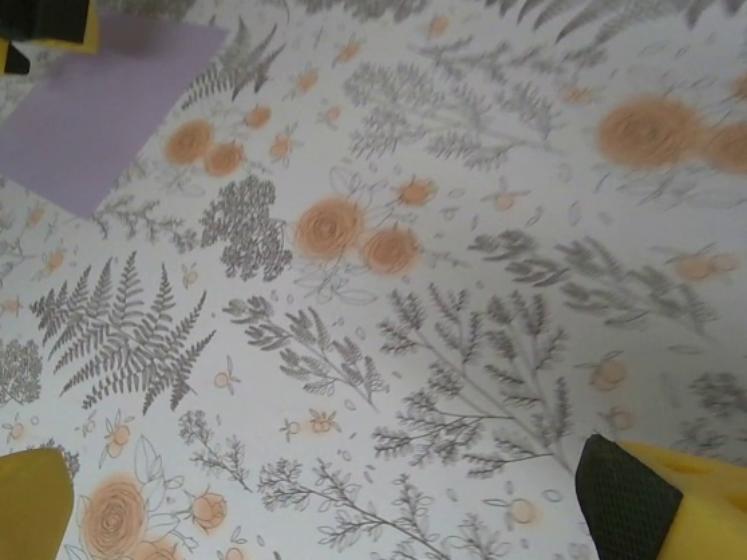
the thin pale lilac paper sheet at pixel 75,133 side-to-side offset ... left 0.211 metres
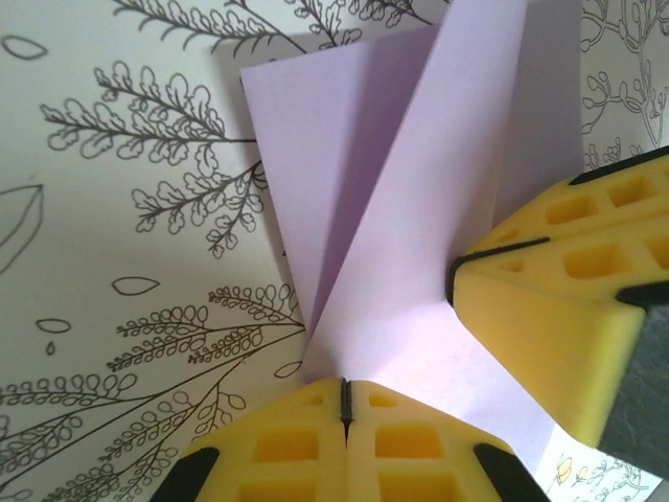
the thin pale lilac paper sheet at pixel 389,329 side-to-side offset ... right 0.010 metres
